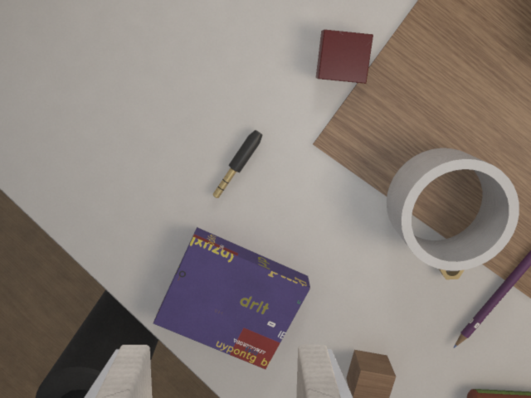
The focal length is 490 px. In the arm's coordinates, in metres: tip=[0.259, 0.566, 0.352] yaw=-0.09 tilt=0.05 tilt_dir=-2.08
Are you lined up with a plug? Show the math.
Plug: at (240, 160)
Going straight down, the gripper lands at: (251, 153)
Error right in the image ~ -0.010 m
Error up in the image ~ -0.006 m
Image right, in the arm's axes = (cos(yaw), sin(yaw)) = (cos(-0.09), sin(-0.09)) = (0.996, -0.090)
Image up, in the arm's axes = (-sin(yaw), cos(yaw)) = (0.090, 0.996)
Move = error right * image right + error up * image up = -0.010 * (0.996, -0.090) + (-0.006) * (0.090, 0.996) = (-0.011, -0.005) m
Goal = tip + move = (0.259, 0.566) + (-0.011, -0.005) = (0.248, 0.561) m
Length of the move = sqrt((-0.011)**2 + (-0.005)**2) = 0.012 m
Lined up (within 0.02 m)? 0.012 < 0.02, so yes
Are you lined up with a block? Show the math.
Block: at (343, 55)
Going straight down, the gripper lands at: (251, 153)
Error right in the image ~ 0.070 m
Error up in the image ~ 0.079 m
Image right, in the arm's axes = (cos(yaw), sin(yaw)) = (cos(-0.09), sin(-0.09)) = (0.996, -0.090)
Image up, in the arm's axes = (-sin(yaw), cos(yaw)) = (0.090, 0.996)
Move = error right * image right + error up * image up = 0.070 * (0.996, -0.090) + 0.079 * (0.090, 0.996) = (0.077, 0.072) m
Goal = tip + move = (0.259, 0.566) + (0.077, 0.072) = (0.336, 0.638) m
Length of the move = sqrt(0.077**2 + 0.072**2) = 0.105 m
Lined up (within 0.02 m)? 0.105 >= 0.02, so no
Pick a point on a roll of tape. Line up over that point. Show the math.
Roll of tape: at (482, 229)
Going straight down, the gripper lands at: (251, 153)
Error right in the image ~ 0.196 m
Error up in the image ~ -0.060 m
Image right, in the arm's axes = (cos(yaw), sin(yaw)) = (cos(-0.09), sin(-0.09)) = (0.996, -0.090)
Image up, in the arm's axes = (-sin(yaw), cos(yaw)) = (0.090, 0.996)
Move = error right * image right + error up * image up = 0.196 * (0.996, -0.090) + (-0.060) * (0.090, 0.996) = (0.190, -0.077) m
Goal = tip + move = (0.259, 0.566) + (0.190, -0.077) = (0.449, 0.489) m
Length of the move = sqrt(0.190**2 + (-0.077)**2) = 0.205 m
Lined up before moving (within 0.02 m)? 0.205 >= 0.02, so no
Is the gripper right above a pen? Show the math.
Pen: at (494, 298)
Going straight down, the gripper lands at: (251, 153)
Error right in the image ~ 0.224 m
Error up in the image ~ -0.131 m
Image right, in the arm's axes = (cos(yaw), sin(yaw)) = (cos(-0.09), sin(-0.09)) = (0.996, -0.090)
Image up, in the arm's axes = (-sin(yaw), cos(yaw)) = (0.090, 0.996)
Move = error right * image right + error up * image up = 0.224 * (0.996, -0.090) + (-0.131) * (0.090, 0.996) = (0.211, -0.151) m
Goal = tip + move = (0.259, 0.566) + (0.211, -0.151) = (0.470, 0.415) m
Length of the move = sqrt(0.211**2 + (-0.151)**2) = 0.259 m
Lined up (within 0.02 m)? 0.259 >= 0.02, so no
